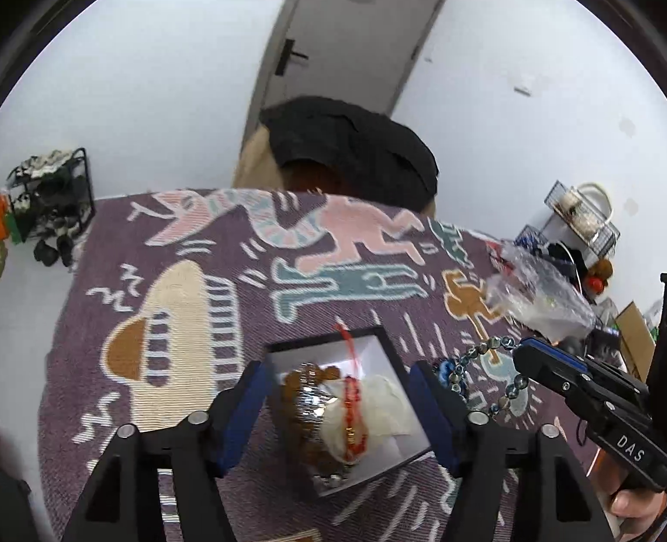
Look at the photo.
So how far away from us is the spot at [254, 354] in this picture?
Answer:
Approximately 229 mm.
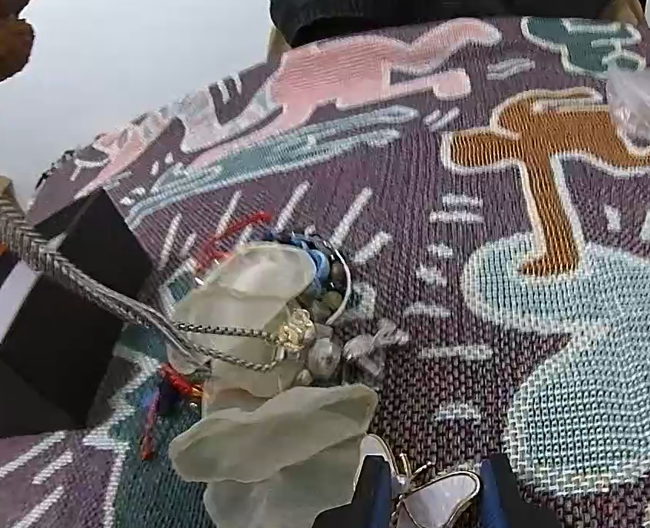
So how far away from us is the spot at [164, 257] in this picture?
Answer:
Approximately 283 mm.
